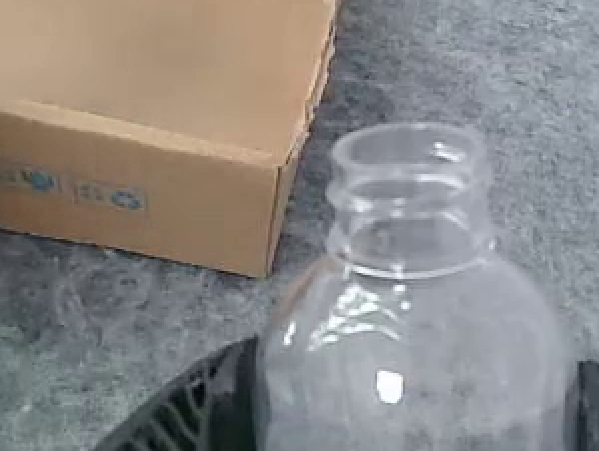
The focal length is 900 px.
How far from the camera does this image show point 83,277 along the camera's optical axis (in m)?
0.30

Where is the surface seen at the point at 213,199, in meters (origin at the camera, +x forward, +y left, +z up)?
(0.266, 0.025, 0.008)

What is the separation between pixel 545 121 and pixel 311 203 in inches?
4.73

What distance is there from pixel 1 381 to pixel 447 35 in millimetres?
234

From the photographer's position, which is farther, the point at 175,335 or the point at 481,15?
the point at 481,15

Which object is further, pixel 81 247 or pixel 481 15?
pixel 481 15

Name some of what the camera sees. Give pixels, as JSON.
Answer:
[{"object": "clear bottle", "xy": [415, 297]}]

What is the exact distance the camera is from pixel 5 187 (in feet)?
0.94

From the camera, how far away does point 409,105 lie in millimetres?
371

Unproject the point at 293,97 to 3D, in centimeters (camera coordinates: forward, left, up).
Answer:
(35.2, 0.2, 5.0)

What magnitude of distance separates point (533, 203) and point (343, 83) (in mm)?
94

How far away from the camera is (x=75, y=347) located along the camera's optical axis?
0.28 meters

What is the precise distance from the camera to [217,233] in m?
0.28

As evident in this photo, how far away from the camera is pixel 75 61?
35.7 centimetres

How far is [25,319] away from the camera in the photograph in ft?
0.95

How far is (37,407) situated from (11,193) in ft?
0.21

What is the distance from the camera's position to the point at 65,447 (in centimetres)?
26.5
